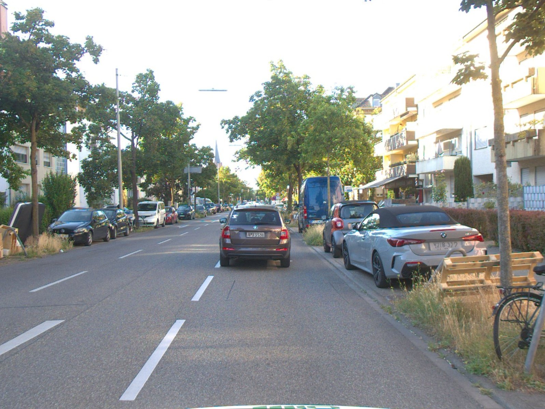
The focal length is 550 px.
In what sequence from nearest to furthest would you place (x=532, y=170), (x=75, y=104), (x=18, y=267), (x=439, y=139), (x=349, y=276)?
(x=349, y=276) < (x=18, y=267) < (x=75, y=104) < (x=532, y=170) < (x=439, y=139)

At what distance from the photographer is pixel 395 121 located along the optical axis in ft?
177

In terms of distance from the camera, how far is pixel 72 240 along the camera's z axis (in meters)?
22.1

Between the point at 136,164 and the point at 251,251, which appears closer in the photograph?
the point at 251,251

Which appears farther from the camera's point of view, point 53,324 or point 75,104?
point 75,104

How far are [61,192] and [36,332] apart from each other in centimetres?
2581

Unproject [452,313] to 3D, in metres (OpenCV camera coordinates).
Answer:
(2.18, 1.25, 6.68)

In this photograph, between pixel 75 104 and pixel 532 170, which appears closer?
pixel 75 104

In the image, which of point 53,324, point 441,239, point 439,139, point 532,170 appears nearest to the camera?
point 53,324

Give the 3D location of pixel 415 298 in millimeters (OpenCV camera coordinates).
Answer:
(1876, 1178, 7258)

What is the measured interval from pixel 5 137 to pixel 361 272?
1514 centimetres

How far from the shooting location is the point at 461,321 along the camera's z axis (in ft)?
21.1

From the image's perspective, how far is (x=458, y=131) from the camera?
128 feet

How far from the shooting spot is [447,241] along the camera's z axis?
30.7ft

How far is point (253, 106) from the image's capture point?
41.1 meters

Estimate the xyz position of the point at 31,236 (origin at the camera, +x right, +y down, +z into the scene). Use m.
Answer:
(-8.87, 1.11, 20.15)

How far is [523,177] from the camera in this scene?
30295mm

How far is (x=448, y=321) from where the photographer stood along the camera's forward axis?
6.51 metres

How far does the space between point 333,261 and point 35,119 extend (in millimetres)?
12094

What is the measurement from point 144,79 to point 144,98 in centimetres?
114

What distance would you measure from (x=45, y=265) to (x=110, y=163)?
18.0 meters

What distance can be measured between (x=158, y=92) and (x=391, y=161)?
92.1 feet

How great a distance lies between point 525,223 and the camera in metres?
14.5
